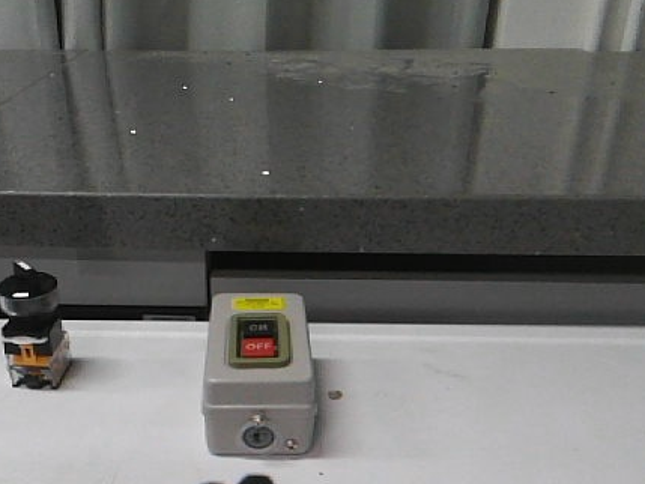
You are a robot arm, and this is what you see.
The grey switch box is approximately 6 centimetres in width.
